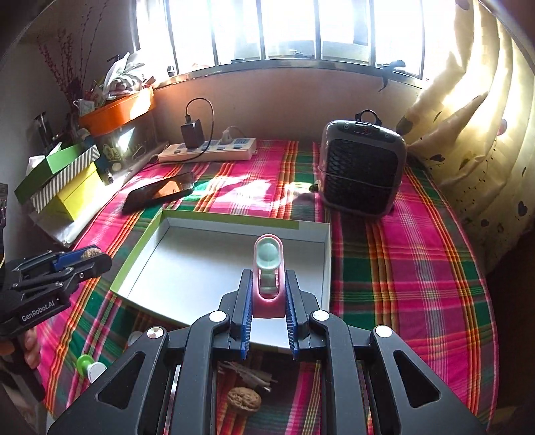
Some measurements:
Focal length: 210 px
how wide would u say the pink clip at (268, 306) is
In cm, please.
1.7 centimetres

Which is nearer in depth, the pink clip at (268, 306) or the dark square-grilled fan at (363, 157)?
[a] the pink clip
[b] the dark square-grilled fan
a

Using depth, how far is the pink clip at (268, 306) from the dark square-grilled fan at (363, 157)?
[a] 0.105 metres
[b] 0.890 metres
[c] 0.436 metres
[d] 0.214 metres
d

